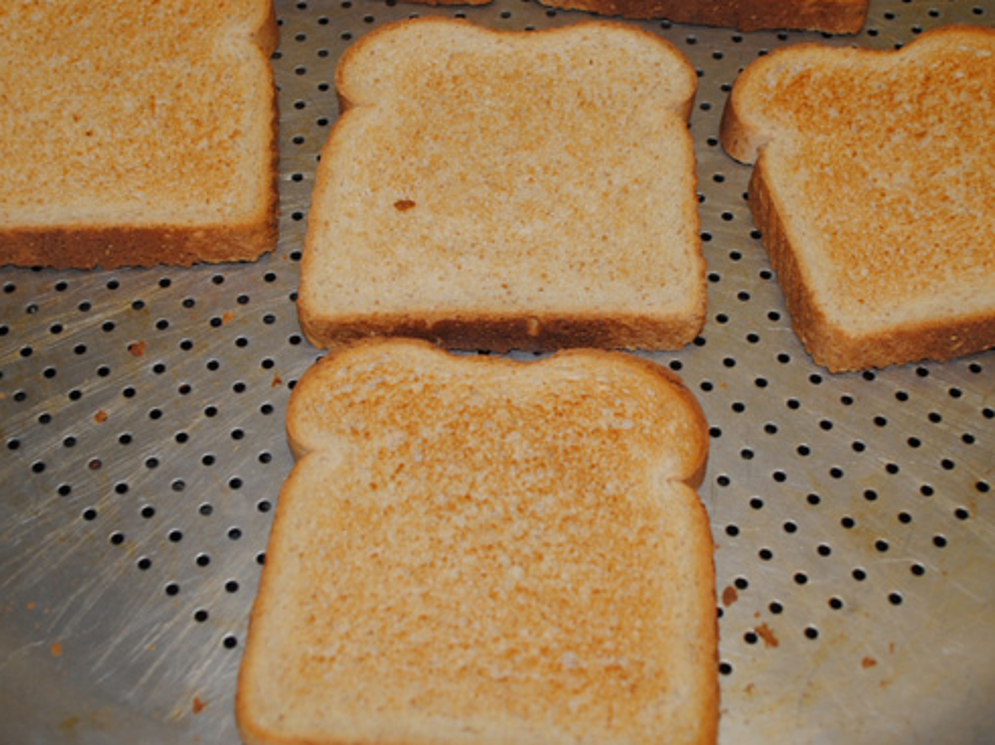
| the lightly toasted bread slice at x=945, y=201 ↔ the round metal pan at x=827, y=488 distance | 9.9 centimeters |
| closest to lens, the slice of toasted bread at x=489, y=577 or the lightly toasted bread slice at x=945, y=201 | the slice of toasted bread |
